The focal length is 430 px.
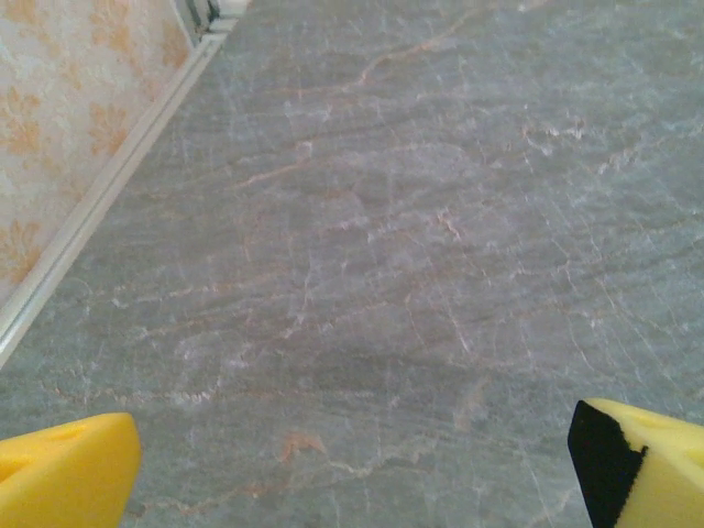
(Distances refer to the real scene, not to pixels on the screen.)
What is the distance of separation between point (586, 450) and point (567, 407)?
0.338ft

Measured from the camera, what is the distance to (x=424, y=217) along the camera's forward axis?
251mm

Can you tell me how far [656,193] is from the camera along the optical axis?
23.8 centimetres

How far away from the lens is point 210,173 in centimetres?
29.9

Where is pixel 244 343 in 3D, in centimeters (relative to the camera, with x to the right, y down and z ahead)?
(-5.2, 4.0, 22.0)

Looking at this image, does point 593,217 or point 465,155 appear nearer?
point 593,217

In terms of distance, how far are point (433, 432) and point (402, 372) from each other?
0.03m

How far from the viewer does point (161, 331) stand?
0.23 meters

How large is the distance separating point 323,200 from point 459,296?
0.10 meters

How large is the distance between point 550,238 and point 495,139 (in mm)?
84

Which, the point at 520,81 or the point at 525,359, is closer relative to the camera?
the point at 525,359

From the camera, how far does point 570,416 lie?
179 mm

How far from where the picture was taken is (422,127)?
296 mm

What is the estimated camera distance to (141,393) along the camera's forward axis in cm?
21.2

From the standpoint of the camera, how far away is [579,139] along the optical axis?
0.27m

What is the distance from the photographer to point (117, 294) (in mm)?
250

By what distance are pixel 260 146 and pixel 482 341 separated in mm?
203

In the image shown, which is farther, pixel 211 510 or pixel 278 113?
pixel 278 113

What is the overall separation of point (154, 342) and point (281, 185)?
0.12 meters

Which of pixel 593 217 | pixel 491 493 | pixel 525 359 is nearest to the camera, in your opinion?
pixel 491 493

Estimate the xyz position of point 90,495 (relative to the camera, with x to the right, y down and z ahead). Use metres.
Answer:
(-0.048, 0.044, 0.081)

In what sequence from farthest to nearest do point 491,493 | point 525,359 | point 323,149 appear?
1. point 323,149
2. point 525,359
3. point 491,493

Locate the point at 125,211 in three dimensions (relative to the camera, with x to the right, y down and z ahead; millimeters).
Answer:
(-148, -36, 289)
